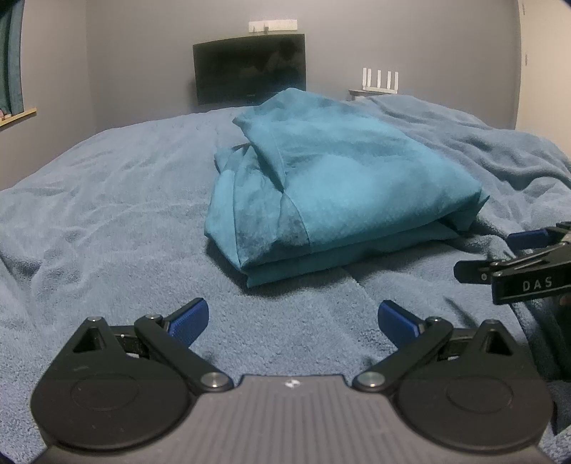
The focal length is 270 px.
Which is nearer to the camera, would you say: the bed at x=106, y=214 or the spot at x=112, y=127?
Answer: The bed at x=106, y=214.
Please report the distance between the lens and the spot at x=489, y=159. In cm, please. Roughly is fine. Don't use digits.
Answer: Forty-five centimetres.
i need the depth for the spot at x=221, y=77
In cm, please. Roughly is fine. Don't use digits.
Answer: One hundred seventy-three centimetres.
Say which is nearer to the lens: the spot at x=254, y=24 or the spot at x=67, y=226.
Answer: The spot at x=67, y=226.
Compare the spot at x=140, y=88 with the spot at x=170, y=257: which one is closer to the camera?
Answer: The spot at x=170, y=257.
